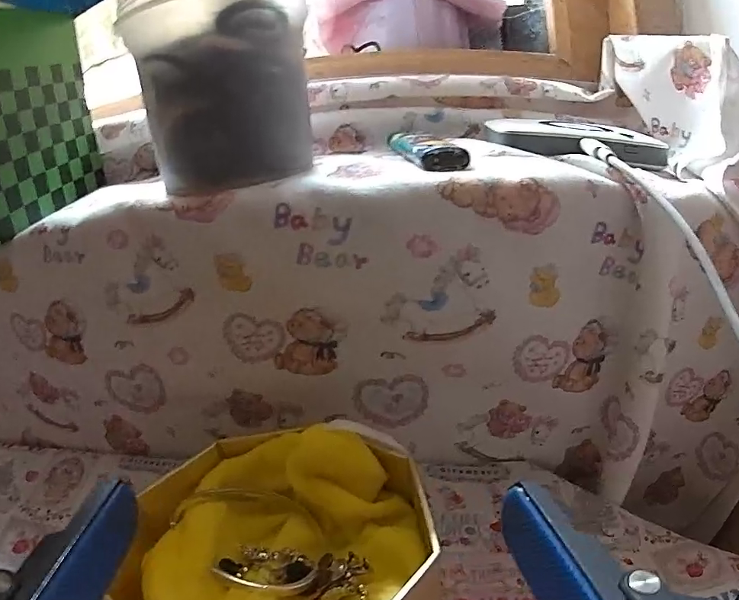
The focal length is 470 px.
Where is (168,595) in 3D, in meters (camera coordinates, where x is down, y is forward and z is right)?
(0.101, 0.126, -0.068)

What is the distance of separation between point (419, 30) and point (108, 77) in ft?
0.772

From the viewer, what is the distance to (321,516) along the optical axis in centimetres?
17.6

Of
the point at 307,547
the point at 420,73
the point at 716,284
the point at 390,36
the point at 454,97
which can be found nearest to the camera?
the point at 716,284

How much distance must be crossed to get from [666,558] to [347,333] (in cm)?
19.7

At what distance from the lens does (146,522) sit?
0.533 feet

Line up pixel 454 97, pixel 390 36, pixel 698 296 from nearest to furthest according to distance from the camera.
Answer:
1. pixel 698 296
2. pixel 454 97
3. pixel 390 36

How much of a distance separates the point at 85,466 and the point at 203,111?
8.33 inches

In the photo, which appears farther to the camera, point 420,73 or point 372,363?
point 420,73

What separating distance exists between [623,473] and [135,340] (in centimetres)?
25.6

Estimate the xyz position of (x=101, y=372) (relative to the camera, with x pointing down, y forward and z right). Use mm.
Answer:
(36, 217, -142)

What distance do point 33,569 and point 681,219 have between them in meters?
0.210

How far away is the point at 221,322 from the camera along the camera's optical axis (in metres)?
0.205

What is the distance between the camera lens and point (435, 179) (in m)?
0.180

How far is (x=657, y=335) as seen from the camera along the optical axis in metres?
0.178

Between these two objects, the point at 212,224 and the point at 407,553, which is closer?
the point at 407,553

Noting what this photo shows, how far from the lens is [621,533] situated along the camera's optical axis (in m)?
0.188

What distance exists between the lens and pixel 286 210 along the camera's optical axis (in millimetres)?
180

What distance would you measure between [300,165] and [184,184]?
5.5 centimetres

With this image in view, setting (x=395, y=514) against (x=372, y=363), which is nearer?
(x=395, y=514)

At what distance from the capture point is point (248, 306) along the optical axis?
0.200 m

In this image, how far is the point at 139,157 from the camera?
27.8 cm

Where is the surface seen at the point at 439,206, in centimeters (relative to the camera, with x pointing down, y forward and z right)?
(-3.6, 17.7, 2.7)
